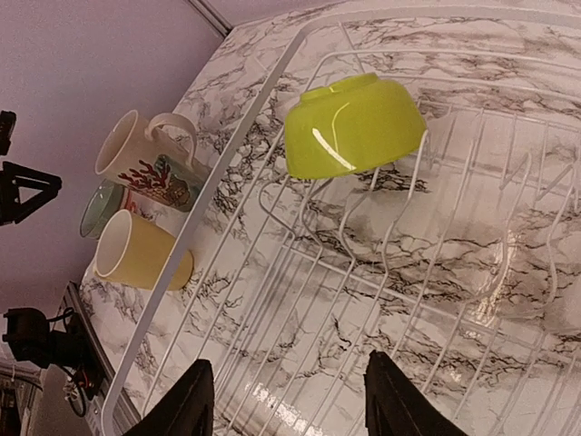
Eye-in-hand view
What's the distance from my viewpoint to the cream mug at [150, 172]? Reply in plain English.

It's 34.6 cm away.

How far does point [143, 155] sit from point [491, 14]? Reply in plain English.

Estimated: 35.6 cm.

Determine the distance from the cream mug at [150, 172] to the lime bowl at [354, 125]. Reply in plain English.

Around 26.0 cm.

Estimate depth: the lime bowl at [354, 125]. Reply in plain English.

18.1 cm or so.

